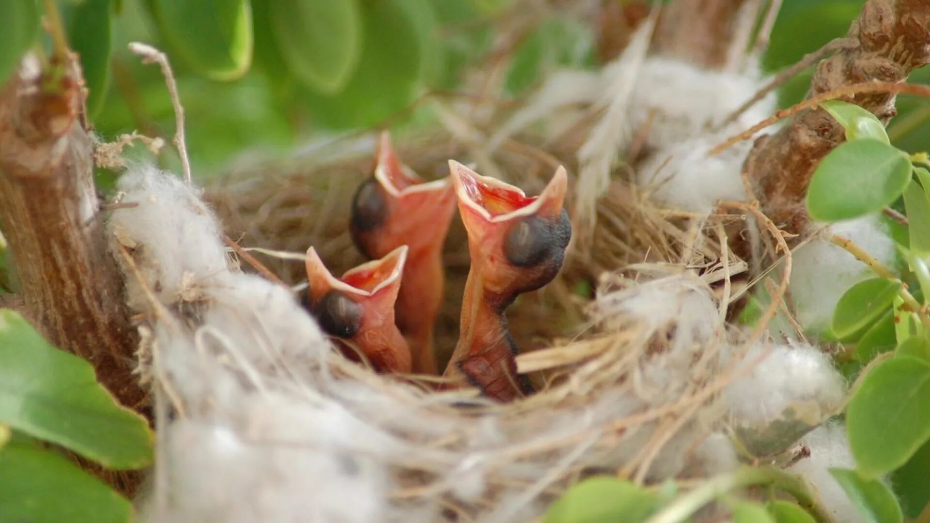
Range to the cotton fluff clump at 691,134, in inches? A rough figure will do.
8
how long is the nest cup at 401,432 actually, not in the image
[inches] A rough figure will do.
3
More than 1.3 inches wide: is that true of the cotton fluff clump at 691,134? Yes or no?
no
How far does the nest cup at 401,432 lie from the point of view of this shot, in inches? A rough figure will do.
5
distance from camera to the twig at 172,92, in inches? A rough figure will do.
6
